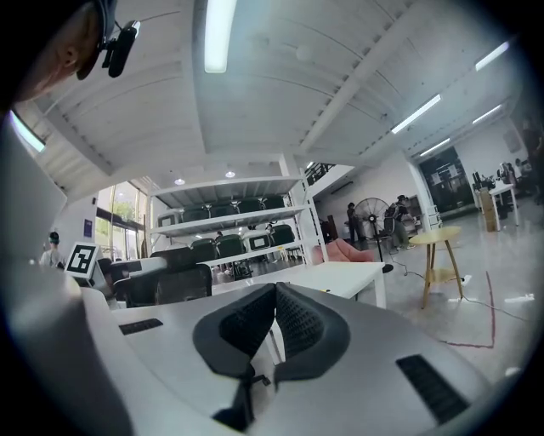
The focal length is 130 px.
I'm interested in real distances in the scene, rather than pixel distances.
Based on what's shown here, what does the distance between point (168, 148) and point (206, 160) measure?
0.738 m

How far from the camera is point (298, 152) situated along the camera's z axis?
8.383 feet

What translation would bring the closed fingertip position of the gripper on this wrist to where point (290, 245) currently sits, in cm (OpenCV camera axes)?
(18.4, 24.9, 140.9)

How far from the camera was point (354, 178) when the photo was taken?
4762 millimetres

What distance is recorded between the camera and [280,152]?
2425 mm

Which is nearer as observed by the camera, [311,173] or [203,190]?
[203,190]

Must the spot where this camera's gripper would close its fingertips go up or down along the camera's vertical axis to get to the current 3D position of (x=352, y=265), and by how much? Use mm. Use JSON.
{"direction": "down", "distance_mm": 322}

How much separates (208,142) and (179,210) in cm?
138.2

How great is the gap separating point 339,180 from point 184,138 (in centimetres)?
492.0

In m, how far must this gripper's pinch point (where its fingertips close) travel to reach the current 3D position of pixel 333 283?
0.820

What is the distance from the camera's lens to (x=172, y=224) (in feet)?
4.181

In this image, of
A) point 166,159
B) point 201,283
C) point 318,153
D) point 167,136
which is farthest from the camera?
point 318,153

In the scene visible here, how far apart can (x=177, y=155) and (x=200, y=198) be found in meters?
1.141

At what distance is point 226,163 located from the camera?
2225mm

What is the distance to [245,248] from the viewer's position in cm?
152.2

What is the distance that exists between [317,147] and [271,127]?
4.474ft

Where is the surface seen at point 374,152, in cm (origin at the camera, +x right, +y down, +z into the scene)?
(281.1, -194.3, 287.9)

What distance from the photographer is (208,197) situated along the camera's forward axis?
175.1cm

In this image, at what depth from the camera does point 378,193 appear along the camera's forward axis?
398.0 centimetres

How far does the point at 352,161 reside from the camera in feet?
10.866

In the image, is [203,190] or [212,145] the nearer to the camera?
[203,190]

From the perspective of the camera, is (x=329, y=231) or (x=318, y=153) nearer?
(x=318, y=153)

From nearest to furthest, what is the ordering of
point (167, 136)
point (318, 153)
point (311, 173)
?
point (167, 136) → point (318, 153) → point (311, 173)

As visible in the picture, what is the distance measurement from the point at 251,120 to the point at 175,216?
5.924ft

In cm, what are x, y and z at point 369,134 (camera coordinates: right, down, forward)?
(232.8, -211.8, 243.1)

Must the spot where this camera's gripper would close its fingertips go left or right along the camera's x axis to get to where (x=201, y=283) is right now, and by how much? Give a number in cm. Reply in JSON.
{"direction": "left", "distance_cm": 56.5}

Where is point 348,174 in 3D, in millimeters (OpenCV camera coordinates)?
(2897, -1790, 4538)
